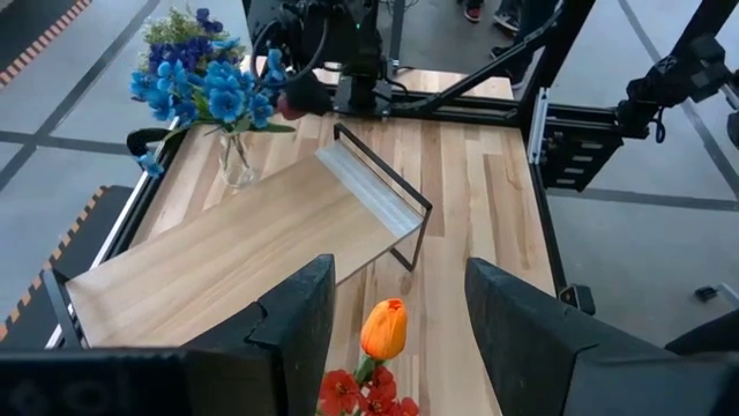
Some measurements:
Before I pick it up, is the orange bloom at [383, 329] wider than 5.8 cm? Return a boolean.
False
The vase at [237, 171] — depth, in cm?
72.6
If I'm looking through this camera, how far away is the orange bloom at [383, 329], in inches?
10.5
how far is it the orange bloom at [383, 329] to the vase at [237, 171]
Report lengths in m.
0.557
